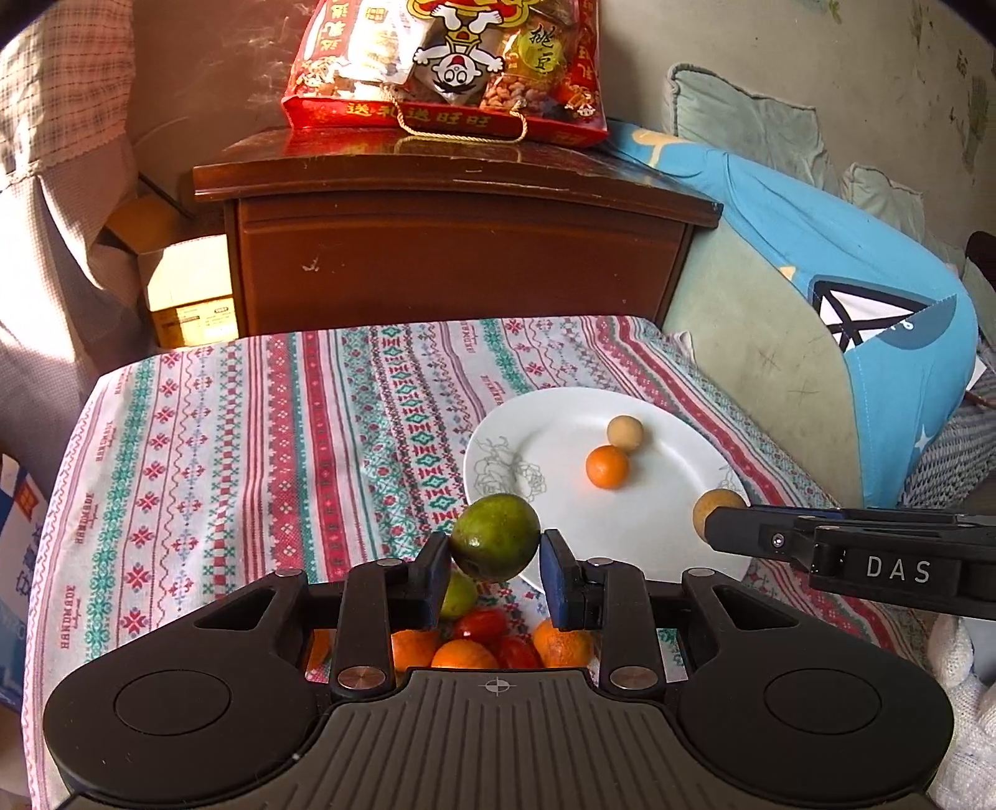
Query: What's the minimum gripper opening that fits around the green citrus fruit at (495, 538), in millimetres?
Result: 32 millimetres
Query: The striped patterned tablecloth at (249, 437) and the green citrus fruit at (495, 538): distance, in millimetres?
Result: 231 millimetres
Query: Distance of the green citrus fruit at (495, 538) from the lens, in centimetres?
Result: 14.4 centimetres
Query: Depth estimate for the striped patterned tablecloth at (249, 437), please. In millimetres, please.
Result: 293 millimetres
